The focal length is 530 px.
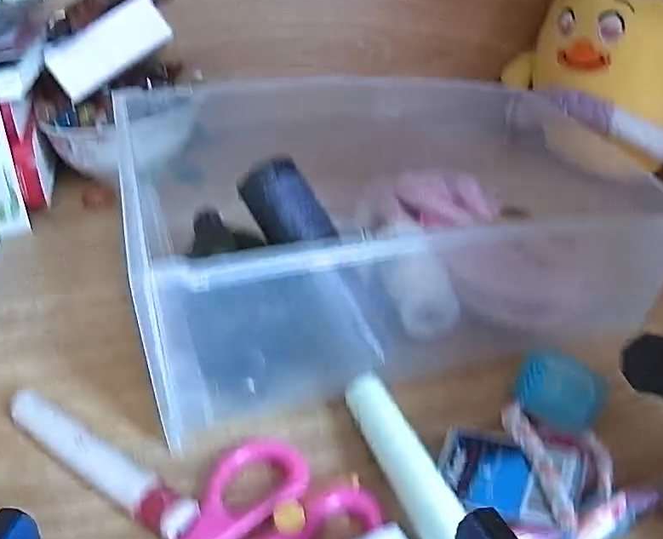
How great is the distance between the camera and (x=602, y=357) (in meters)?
0.235

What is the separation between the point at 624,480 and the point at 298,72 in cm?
35.3

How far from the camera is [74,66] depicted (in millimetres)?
263

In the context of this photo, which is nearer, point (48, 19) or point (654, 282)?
point (654, 282)

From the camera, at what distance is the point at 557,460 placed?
0.154 metres

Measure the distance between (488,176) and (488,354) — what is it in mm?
179

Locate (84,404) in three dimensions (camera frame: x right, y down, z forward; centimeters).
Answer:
(-9.5, 5.1, 18.2)

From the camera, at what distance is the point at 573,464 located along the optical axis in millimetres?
152

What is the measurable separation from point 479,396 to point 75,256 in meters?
0.213

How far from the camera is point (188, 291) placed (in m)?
0.132

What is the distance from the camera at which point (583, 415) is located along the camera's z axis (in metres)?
0.179

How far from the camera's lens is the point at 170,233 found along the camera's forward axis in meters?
0.277

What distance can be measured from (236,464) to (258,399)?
0.025 m

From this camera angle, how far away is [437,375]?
0.212 m

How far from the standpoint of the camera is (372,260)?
0.151 metres

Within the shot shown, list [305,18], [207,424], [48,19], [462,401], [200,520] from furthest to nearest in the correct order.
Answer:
[305,18], [48,19], [462,401], [207,424], [200,520]

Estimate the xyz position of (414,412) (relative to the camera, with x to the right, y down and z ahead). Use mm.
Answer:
(33, 54, 196)

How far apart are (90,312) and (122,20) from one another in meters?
0.173

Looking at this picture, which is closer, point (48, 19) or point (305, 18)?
point (48, 19)

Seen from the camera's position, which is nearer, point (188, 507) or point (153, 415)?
point (188, 507)

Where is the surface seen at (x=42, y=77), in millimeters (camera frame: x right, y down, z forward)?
(-172, -130, 278)

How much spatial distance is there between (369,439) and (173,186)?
0.185m

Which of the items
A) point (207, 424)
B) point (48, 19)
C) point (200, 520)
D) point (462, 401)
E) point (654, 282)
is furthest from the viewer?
point (48, 19)
